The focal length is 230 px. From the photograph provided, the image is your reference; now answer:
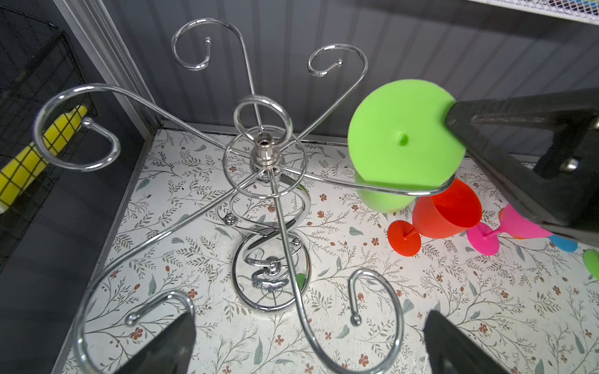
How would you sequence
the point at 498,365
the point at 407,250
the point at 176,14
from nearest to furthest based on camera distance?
the point at 498,365
the point at 176,14
the point at 407,250

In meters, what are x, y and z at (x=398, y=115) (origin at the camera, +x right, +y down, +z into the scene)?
(0.068, -0.045, 0.155)

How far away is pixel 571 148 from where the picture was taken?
0.117 metres

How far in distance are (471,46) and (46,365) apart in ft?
2.854

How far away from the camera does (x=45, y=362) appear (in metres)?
0.361

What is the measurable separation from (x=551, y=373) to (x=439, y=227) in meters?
0.352

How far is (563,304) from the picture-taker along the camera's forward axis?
45.0 centimetres

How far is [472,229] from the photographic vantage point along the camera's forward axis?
20.20 inches

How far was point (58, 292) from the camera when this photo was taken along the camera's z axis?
0.382 m

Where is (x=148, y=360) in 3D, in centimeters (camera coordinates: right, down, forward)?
(-4.5, 4.9, 7.0)

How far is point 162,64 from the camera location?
486 millimetres

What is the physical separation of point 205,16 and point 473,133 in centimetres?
45.2

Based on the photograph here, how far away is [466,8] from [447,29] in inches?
1.34

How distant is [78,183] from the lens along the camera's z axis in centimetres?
41.3

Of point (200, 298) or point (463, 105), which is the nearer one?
point (463, 105)

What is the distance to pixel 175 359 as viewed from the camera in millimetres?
81

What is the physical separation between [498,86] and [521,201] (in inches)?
20.67

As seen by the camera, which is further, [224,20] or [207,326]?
[224,20]

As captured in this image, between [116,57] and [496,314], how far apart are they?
860 mm

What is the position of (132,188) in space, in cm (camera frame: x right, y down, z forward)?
(-34.6, 0.5, 49.6)

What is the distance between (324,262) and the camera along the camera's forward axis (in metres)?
0.451

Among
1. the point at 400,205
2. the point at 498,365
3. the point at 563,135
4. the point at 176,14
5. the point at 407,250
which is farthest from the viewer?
the point at 407,250

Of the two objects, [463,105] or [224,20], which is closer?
[463,105]
